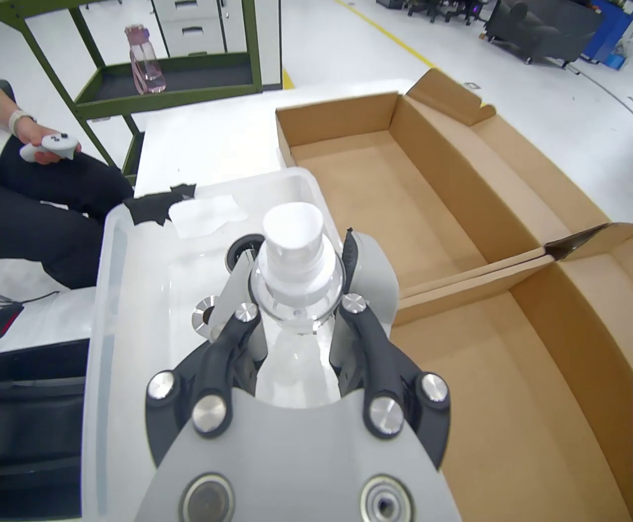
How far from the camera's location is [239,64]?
94.8 centimetres

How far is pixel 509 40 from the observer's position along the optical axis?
2.088 meters

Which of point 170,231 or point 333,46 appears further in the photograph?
point 333,46

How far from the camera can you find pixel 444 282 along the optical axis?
209 millimetres

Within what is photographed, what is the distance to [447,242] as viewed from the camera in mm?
303

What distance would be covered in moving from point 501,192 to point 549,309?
139 mm

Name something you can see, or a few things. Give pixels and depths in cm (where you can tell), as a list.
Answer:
- black ring (242, 248)
- bin (107, 276): 18.1 cm

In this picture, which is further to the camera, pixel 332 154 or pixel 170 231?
pixel 332 154

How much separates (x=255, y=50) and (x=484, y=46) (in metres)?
2.872

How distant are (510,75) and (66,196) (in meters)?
3.011

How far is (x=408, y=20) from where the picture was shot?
2.503 m

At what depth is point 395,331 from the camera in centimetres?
25.1

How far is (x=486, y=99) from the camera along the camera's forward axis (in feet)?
5.276

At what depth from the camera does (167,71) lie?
916 mm

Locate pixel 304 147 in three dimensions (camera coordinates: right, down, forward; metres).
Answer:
(-0.014, -0.180, 0.398)

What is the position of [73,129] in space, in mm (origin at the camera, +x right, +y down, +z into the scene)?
(-1465, -767, 1323)

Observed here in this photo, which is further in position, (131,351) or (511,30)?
(511,30)
